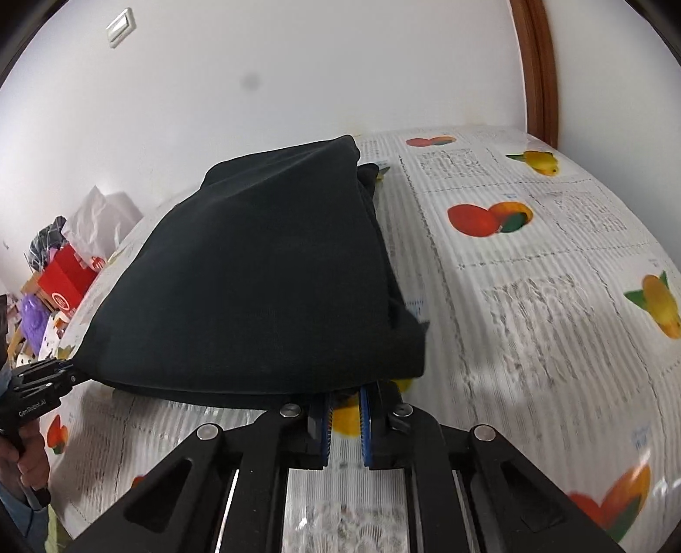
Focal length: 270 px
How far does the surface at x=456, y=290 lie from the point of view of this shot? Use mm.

167 millimeters

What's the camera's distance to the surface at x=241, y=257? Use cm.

13.8 centimeters

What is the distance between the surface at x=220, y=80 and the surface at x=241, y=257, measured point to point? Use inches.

20.1 inches

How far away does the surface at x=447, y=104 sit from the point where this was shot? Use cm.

42.6 centimeters

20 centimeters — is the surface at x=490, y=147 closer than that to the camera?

no

